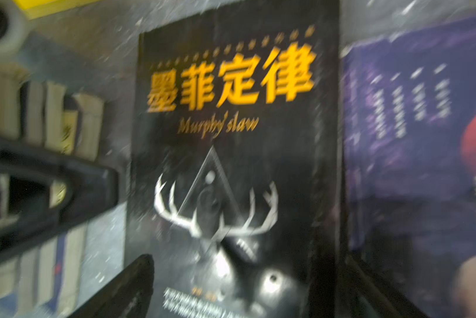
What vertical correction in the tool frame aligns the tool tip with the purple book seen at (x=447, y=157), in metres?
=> up by 0.046
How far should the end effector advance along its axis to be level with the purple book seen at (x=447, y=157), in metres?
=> 0.023
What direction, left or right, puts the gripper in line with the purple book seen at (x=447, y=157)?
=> right
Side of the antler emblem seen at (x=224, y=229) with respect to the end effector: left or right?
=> left
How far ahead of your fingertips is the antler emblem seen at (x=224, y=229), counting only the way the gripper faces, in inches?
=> 1.2
